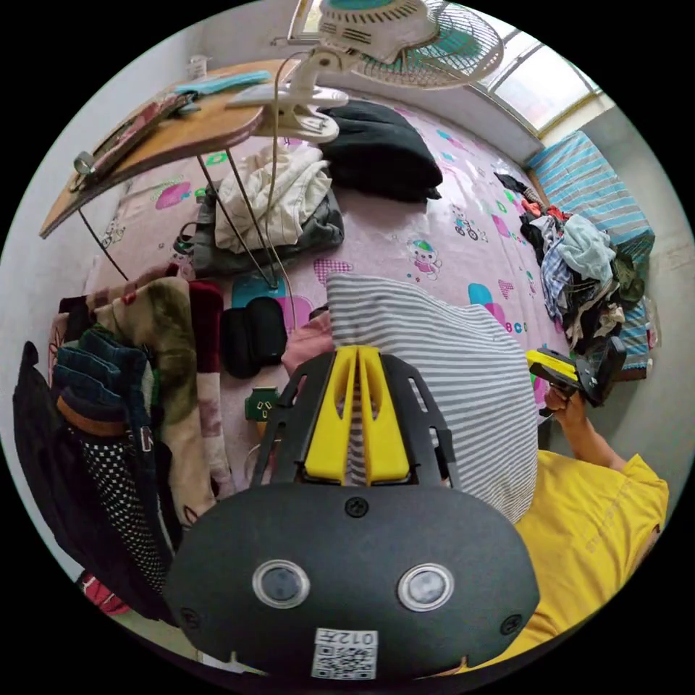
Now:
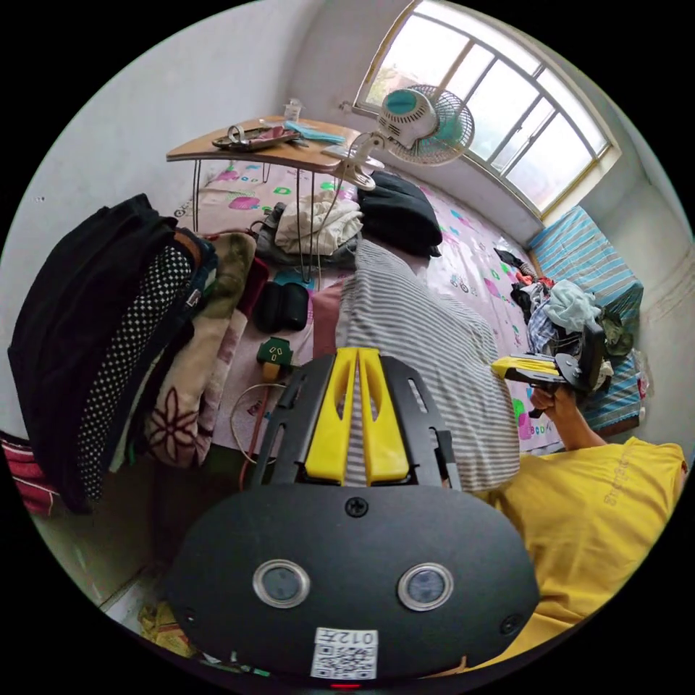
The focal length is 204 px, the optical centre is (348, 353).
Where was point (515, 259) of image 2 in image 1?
[517, 184]
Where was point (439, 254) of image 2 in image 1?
[438, 196]
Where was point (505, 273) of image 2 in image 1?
[511, 202]
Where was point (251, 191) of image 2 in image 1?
[178, 175]
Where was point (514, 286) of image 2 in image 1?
[522, 219]
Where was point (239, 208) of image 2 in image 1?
[168, 204]
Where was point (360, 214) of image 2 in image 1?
[324, 164]
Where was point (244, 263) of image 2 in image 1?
[180, 325]
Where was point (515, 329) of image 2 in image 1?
[529, 275]
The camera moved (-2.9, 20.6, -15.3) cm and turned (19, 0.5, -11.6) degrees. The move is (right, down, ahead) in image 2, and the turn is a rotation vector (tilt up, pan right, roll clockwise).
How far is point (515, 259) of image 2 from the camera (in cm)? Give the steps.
Same point in image 1: (517, 184)
Lens distortion: too large to triangulate
Depth by eye ≈ 138.8 cm
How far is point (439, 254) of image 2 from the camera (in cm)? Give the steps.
Same point in image 1: (438, 196)
Lens distortion: too large to triangulate
Depth by eye ≈ 89.5 cm
